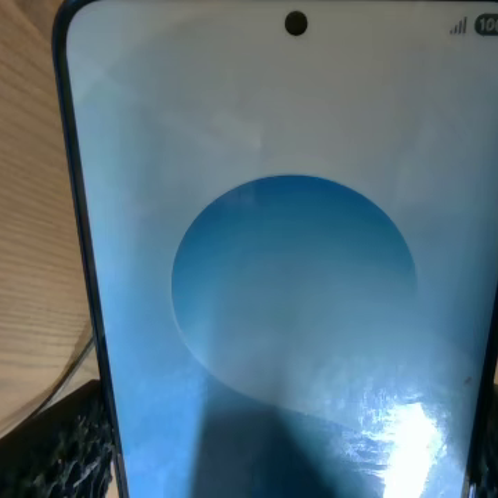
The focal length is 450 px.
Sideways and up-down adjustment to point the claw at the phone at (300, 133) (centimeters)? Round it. right: 0 / up: 6
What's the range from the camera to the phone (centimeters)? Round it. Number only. 7
